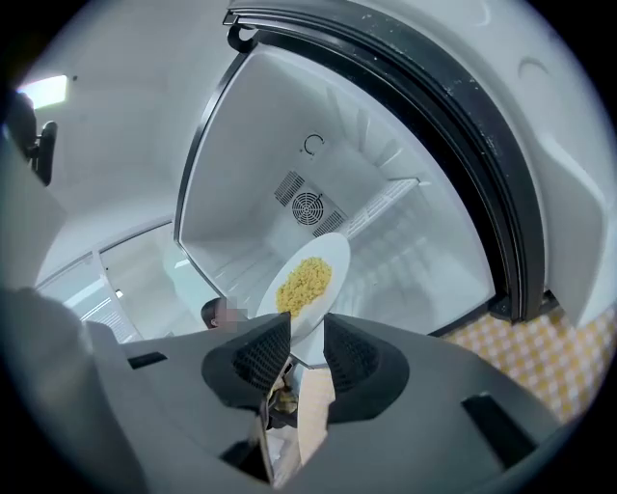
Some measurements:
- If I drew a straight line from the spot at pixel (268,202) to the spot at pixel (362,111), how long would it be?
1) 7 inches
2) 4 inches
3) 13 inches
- 3)
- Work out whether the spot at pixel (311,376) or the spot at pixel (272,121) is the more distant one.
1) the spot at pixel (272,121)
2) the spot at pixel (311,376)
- 2)
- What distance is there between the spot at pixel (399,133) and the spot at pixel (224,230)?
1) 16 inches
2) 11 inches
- 1)
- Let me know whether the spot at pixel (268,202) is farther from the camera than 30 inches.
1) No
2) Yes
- 1)
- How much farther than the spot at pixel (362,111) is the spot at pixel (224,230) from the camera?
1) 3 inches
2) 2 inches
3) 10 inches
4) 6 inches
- 3)
